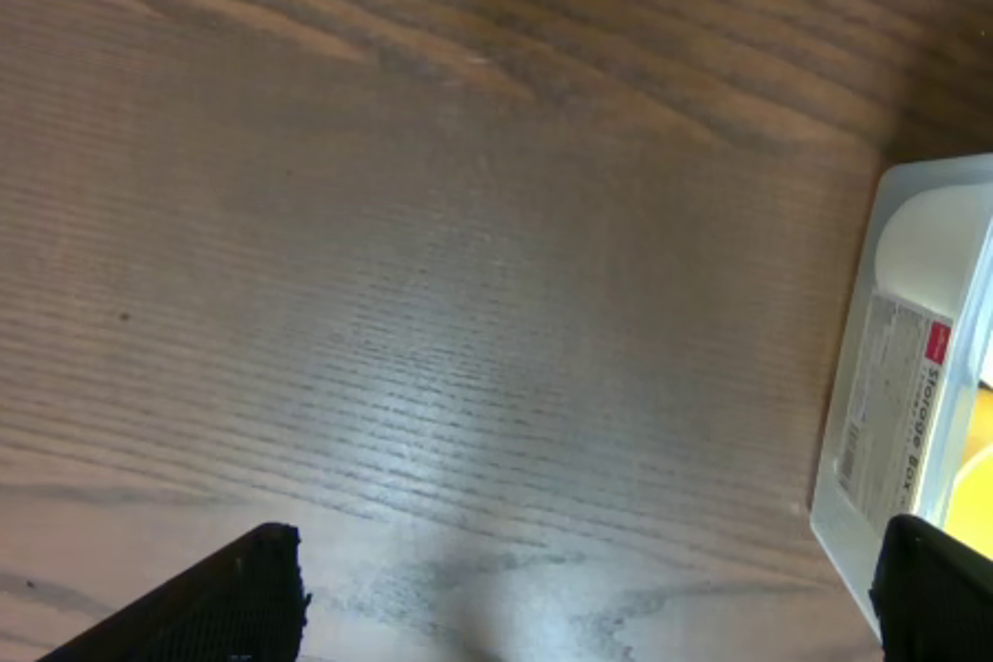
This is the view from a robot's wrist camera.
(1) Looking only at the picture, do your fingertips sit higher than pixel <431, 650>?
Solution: yes
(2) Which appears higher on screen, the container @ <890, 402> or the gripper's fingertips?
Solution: the container @ <890, 402>
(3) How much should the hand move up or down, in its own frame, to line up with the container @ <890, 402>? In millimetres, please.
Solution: 67 millimeters down
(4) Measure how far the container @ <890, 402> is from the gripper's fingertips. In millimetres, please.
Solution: 187 millimeters
